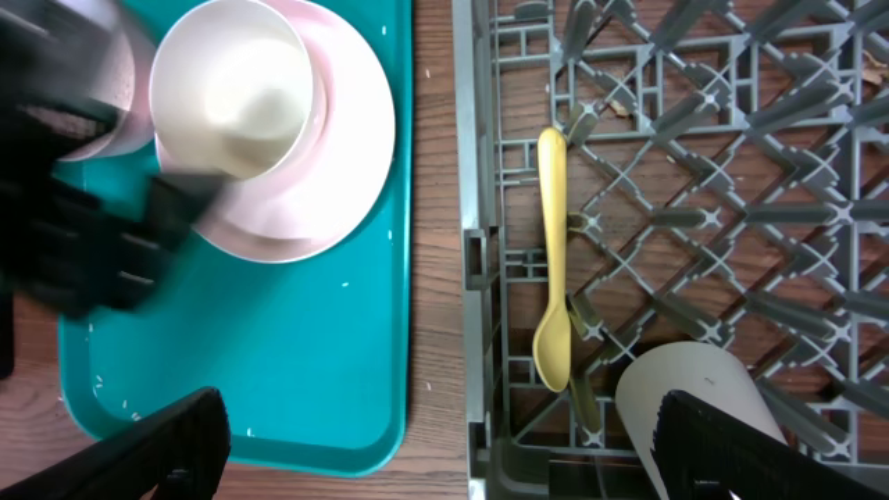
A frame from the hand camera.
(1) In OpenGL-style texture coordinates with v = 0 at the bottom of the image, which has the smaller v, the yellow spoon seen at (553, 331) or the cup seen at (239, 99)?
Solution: the yellow spoon
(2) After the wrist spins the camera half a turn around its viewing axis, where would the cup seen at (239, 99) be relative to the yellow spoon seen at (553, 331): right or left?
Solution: right
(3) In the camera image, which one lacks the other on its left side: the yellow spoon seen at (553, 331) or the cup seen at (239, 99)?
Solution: the cup
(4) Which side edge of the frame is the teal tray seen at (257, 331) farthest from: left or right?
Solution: right
